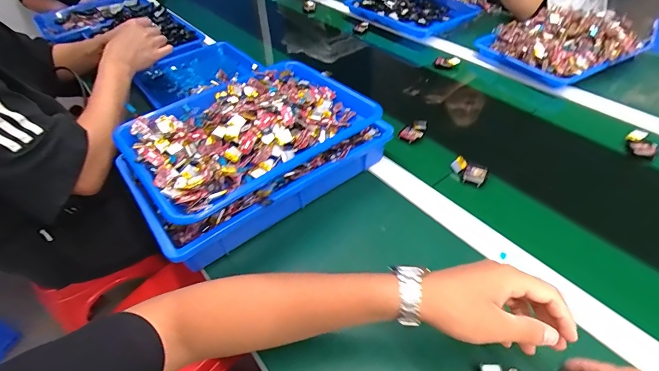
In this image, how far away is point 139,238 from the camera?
0.791m

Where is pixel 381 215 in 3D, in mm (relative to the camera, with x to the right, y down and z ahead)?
(76, 44, 521)

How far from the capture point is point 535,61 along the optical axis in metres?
0.738

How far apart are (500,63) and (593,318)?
1.731 feet

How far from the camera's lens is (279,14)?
141.1cm

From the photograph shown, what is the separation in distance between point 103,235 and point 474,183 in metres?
0.728

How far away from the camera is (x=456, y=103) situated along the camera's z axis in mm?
1243

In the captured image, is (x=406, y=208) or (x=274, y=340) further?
(x=406, y=208)

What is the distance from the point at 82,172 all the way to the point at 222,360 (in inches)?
17.74

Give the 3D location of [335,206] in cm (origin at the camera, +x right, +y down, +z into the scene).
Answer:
(0.9, 3.1, 53.8)

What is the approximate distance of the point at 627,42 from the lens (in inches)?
29.22

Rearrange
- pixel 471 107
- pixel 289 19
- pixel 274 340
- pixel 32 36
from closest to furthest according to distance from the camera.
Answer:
pixel 274 340 < pixel 32 36 < pixel 471 107 < pixel 289 19

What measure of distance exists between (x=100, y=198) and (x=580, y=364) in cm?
78.9

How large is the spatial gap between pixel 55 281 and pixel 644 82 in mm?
1272

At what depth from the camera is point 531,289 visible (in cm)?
30.1

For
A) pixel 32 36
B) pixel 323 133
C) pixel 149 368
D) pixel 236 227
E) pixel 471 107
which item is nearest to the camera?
pixel 149 368

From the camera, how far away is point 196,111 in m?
0.584

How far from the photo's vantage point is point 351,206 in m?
0.535

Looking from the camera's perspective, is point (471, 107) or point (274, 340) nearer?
point (274, 340)

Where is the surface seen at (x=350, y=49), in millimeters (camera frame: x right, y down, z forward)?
(78, -493, 1301)

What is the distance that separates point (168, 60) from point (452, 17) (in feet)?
2.379

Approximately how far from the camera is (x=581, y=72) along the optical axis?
2.334 ft

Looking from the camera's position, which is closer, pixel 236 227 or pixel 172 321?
pixel 172 321
